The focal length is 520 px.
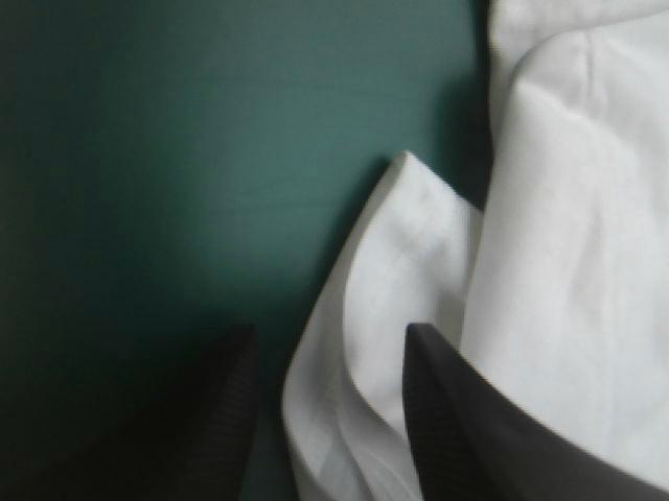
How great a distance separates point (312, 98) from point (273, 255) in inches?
1.70

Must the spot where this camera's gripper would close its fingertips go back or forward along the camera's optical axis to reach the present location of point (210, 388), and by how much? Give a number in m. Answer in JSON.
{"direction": "back", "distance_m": 0.033}

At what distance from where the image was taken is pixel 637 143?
0.526 ft

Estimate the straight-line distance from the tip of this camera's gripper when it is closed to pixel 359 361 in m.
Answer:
0.02

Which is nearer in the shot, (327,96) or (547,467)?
(547,467)

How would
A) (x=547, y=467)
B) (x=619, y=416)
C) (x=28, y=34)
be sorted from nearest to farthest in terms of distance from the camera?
(x=547, y=467) < (x=28, y=34) < (x=619, y=416)

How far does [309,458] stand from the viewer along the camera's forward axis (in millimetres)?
136

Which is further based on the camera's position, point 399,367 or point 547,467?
point 399,367

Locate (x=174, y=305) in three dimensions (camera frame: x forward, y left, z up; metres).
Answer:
(0.128, 0.038, -0.020)

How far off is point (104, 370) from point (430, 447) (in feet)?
0.25

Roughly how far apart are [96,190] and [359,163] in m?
0.07

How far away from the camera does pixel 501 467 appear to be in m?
0.07

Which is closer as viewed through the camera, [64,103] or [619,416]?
[64,103]

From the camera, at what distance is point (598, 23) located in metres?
0.16

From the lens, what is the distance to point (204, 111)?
0.423 ft

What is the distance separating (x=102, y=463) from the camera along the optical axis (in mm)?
66

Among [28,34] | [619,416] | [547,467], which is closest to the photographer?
[547,467]

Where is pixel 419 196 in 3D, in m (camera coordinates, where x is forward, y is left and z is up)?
(0.142, -0.025, 0.008)

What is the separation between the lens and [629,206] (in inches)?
6.28

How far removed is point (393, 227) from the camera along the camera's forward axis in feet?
0.46

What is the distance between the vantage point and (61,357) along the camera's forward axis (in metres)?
0.12

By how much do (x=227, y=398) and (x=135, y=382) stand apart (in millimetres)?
47

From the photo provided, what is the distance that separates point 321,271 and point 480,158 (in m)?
0.06

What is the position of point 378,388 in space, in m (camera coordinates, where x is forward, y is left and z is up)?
(0.139, -0.013, -0.044)

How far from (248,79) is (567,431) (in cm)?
13.2

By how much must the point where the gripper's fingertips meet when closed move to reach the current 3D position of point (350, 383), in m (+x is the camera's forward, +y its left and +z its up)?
(0.017, -0.004, -0.011)

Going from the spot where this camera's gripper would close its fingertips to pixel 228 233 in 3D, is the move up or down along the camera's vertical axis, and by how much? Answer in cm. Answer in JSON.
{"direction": "up", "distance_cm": 2.9}
